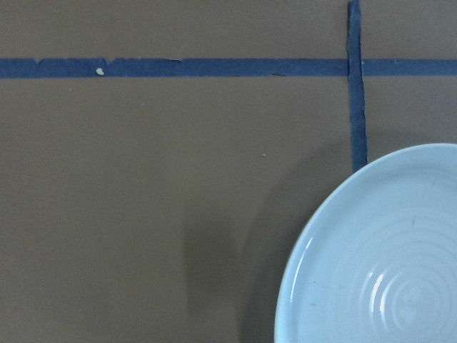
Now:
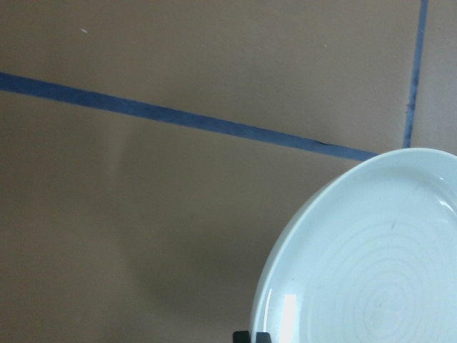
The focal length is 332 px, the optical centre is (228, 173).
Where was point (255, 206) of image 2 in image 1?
out of view
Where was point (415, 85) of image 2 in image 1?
out of view
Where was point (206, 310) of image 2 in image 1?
out of view
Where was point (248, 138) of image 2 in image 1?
out of view
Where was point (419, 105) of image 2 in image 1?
out of view
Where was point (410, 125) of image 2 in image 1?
out of view
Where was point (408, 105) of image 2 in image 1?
out of view
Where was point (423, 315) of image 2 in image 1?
out of view
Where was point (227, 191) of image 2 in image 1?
out of view
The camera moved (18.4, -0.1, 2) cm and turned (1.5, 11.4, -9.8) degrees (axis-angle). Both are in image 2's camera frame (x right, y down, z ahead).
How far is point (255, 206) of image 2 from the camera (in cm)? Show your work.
Match in image 1: out of view, so can't triangulate
Depth: about 25.1 cm
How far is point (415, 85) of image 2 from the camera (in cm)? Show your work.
Match in image 1: out of view, so can't triangulate
Depth: about 31.1 cm
